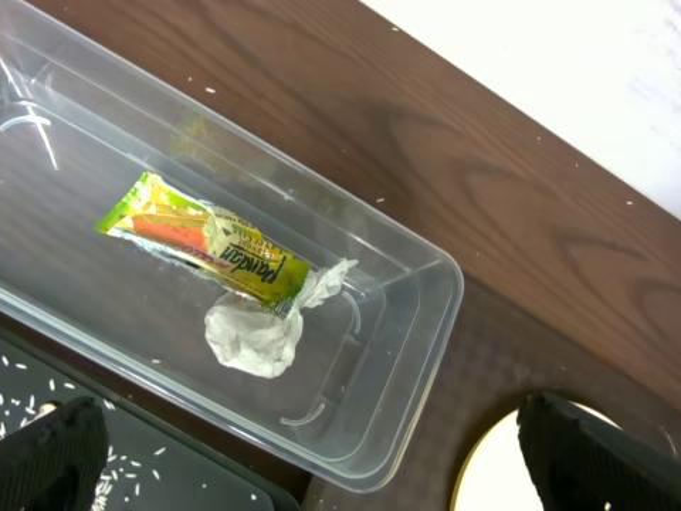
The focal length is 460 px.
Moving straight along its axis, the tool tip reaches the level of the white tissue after 16 cm.
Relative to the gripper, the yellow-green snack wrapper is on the left.
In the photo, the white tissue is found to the left of the gripper.
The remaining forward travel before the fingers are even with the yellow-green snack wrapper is 21 cm.
